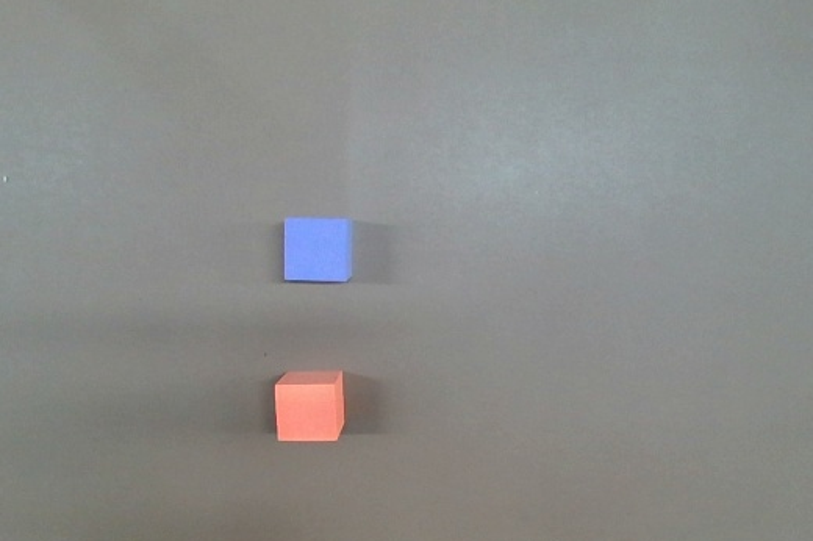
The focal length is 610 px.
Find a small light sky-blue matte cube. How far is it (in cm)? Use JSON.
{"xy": [316, 243], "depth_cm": 58.3}
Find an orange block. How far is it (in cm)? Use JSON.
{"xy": [310, 396], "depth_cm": 61.5}
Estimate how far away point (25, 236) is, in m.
0.66
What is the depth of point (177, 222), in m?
0.65
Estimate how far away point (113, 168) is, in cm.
64.2
